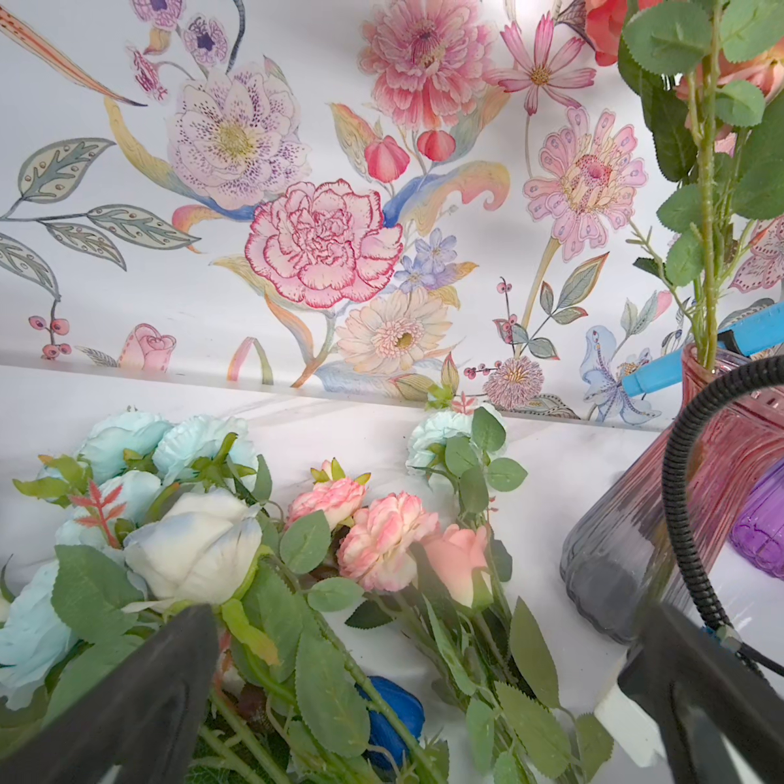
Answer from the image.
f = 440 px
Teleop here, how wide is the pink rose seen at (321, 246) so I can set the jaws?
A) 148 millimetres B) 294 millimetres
A
